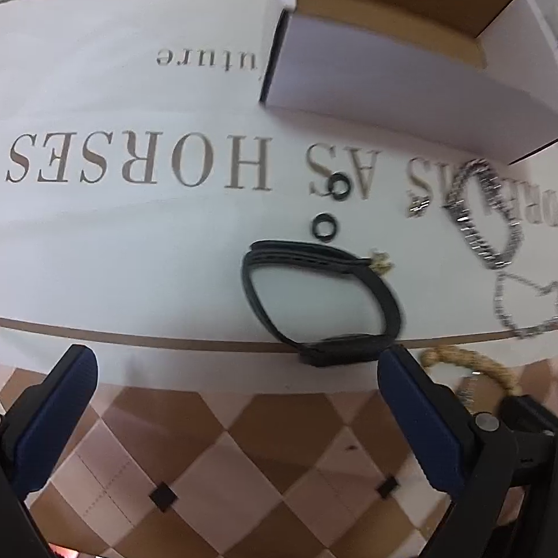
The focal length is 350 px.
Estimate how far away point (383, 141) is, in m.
0.178
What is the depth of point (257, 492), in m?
0.145
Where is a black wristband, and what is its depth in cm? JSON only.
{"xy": [356, 347], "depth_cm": 15.4}
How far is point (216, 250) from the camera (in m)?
0.162
